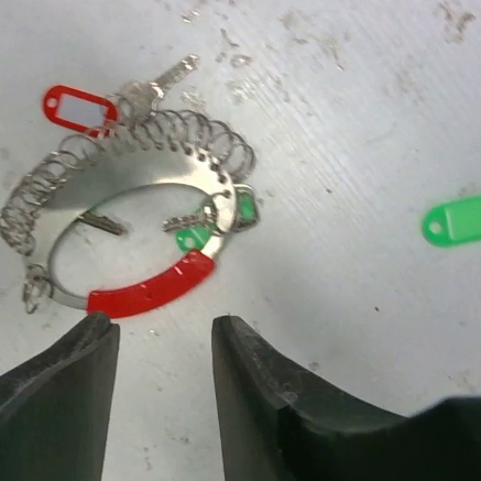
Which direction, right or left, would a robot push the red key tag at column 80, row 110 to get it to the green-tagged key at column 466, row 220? right
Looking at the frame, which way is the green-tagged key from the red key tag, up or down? down
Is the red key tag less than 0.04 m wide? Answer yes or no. yes
